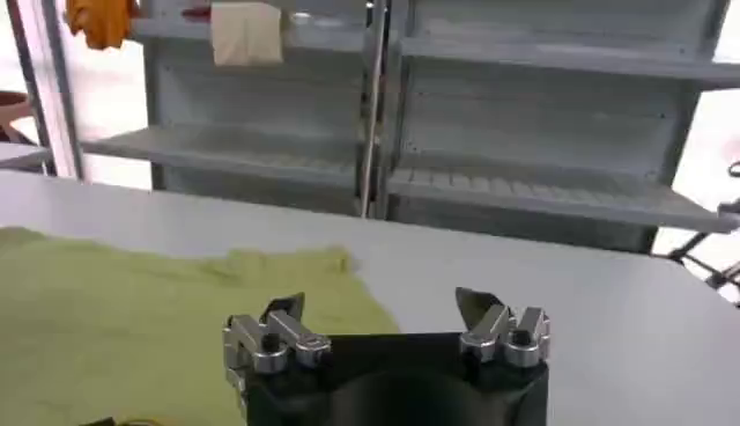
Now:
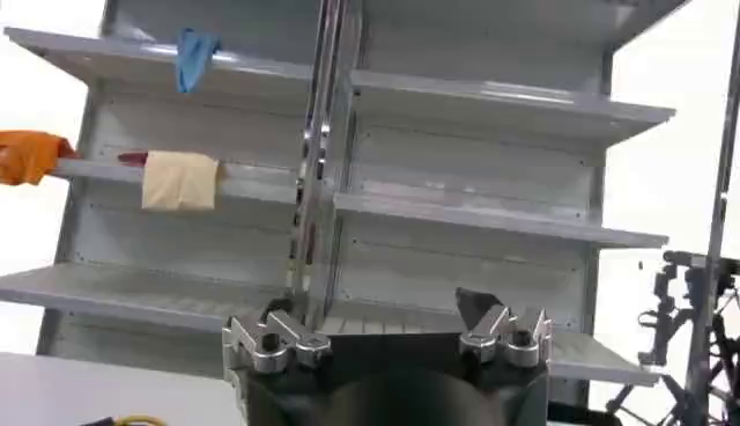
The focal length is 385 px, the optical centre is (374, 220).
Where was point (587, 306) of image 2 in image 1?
[673, 155]
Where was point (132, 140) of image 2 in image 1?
out of view
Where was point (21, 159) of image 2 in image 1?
[100, 21]
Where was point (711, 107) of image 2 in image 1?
out of view
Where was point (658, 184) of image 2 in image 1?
out of view
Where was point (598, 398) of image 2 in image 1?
[664, 244]
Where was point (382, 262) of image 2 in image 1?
[450, 113]
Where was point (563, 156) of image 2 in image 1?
out of view
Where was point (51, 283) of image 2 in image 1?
[153, 142]
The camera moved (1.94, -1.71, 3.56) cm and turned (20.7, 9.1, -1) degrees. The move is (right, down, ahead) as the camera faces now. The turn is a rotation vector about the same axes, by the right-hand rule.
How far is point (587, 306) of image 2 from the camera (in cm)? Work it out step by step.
Match in image 1: (673, 155)
Lens distortion: small
Corrected for the turn = (673, 155) rotated by (-20.7, -9.1, 1) degrees = (586, 300)
Shift in y = 300 − 306 = -6 px, too small to triangulate
Depth ≈ 135.2 cm
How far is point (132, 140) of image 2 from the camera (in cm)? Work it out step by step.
Match in image 1: out of view, so can't triangulate
Depth ≈ 142.3 cm
